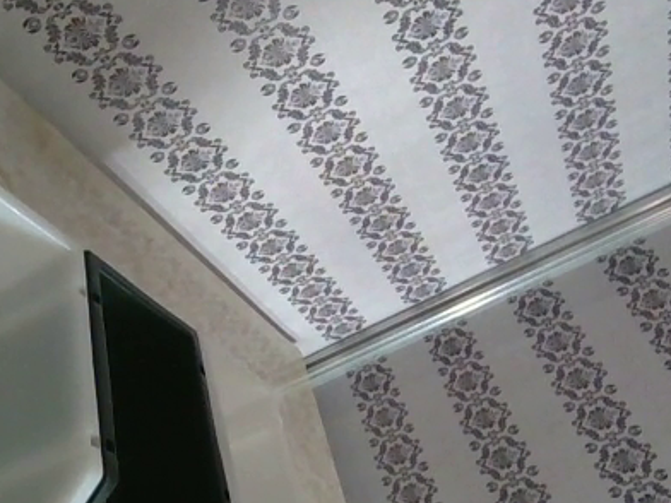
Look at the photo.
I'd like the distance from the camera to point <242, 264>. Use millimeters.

Depth: 849 millimeters.

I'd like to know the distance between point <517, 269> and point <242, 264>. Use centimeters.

41.4 centimeters

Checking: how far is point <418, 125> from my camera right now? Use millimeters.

767 millimeters, roughly.

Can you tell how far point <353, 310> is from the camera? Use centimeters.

100.2 centimeters or so.

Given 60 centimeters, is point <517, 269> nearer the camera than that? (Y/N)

N

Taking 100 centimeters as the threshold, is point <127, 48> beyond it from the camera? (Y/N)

N

